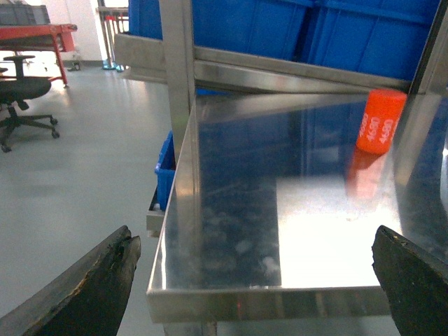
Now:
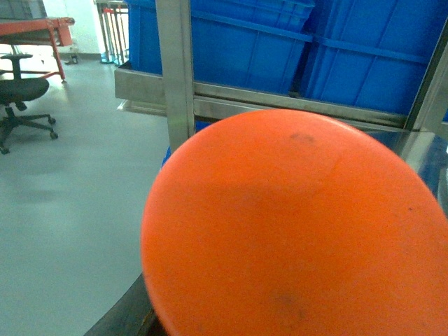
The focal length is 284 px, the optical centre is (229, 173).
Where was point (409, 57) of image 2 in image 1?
[413, 17]
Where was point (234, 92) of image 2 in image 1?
[234, 56]
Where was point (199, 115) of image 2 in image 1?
[199, 79]
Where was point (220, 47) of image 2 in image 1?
[220, 13]
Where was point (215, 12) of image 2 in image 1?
out of view
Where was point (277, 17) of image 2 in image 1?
out of view
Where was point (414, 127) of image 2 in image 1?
[420, 90]
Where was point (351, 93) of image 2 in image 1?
[354, 58]
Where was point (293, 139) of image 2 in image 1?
moved
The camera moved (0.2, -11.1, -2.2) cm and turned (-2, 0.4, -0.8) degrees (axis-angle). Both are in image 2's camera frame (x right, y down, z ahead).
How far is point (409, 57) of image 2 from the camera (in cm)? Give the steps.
In image 1: (413, 17)
Lens distortion: small
With the camera's turn undone = (413, 17) rotated by (2, -0.4, 0.8) degrees = (416, 7)
Parallax in y = 7 - 57 = -50 px
Pixels from centre = 7 - 173 = -166 px
Depth = (focal length * move down - pixels from centre * move ahead) / parallax = (284 * (-11.1) - (-166) * (-2.2)) / (-50) = (-3152.4 - 365.2) / (-50) = -3517.6 / (-50) = 70.4 cm
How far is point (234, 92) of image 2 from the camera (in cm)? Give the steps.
In image 1: (234, 56)
Lens distortion: small
With the camera's turn undone = (234, 56) rotated by (2, -0.4, 0.8) degrees = (234, 44)
Parallax in y = 44 - 92 = -48 px
Pixels from centre = 44 - 173 = -129 px
Depth = (focal length * move down - pixels from centre * move ahead) / parallax = (284 * (-11.1) - (-129) * (-2.2)) / (-48) = (-3152.4 - 283.8) / (-48) = -3436.2 / (-48) = 71.6 cm
